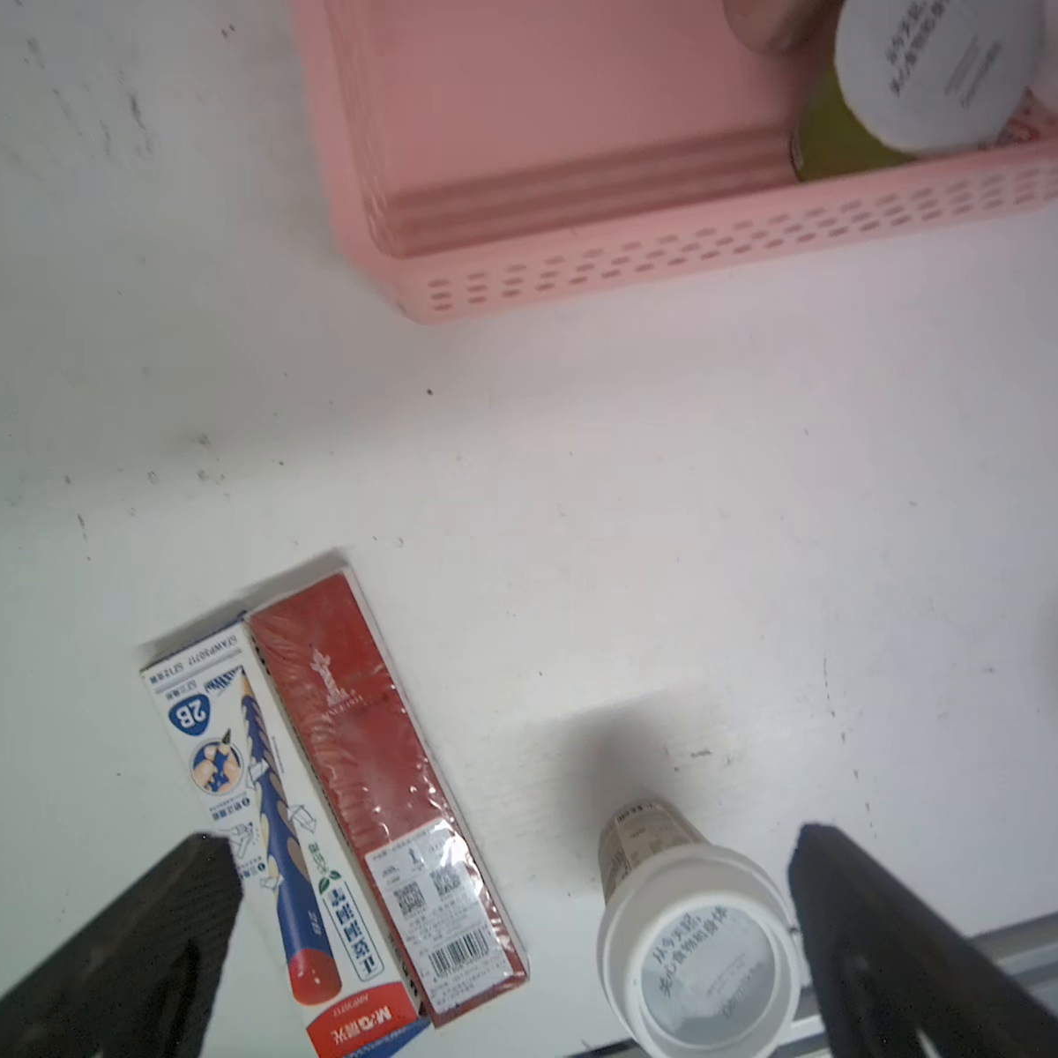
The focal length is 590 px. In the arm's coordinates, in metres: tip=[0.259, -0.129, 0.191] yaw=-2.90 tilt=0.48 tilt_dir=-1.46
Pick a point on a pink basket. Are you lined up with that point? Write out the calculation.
Pink basket: pixel (553, 145)
Where the gripper would land: (491, 640)
Gap right in the picture ≈ 0.030 m
Gap up in the picture ≈ 0.213 m
Picture right, in the arm's axes = (cos(yaw), sin(yaw)) = (cos(-2.90), sin(-2.90)) = (-0.971, -0.239)
Picture up, in the arm's axes = (-sin(yaw), cos(yaw)) = (0.239, -0.971)
Move = gap right × picture right + gap up × picture up = 0.030 × (-0.971, -0.239) + 0.213 × (0.239, -0.971) = (0.022, -0.214) m
Goal = tip + move = (0.259, -0.129) + (0.022, -0.214) = (0.281, -0.343) m
Length of the move = √(0.022² + (-0.214)²) = 0.215 m
Lined up (within 0.02 m)? 0.215 ≥ 0.02, so no
